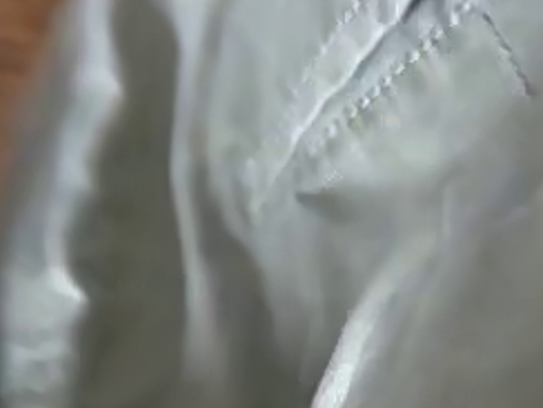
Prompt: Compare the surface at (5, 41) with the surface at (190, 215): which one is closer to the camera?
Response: surface at (190, 215)

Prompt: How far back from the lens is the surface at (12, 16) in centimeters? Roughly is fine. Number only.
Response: 35

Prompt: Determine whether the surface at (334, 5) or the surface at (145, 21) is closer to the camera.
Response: surface at (334, 5)

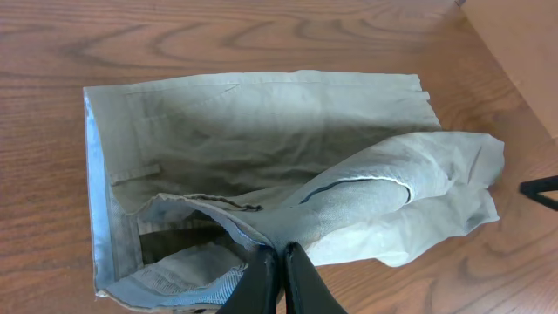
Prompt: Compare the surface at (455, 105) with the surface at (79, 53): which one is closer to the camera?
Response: surface at (79, 53)

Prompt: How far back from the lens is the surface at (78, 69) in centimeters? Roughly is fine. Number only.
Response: 33

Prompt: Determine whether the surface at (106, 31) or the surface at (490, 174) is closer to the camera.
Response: surface at (106, 31)

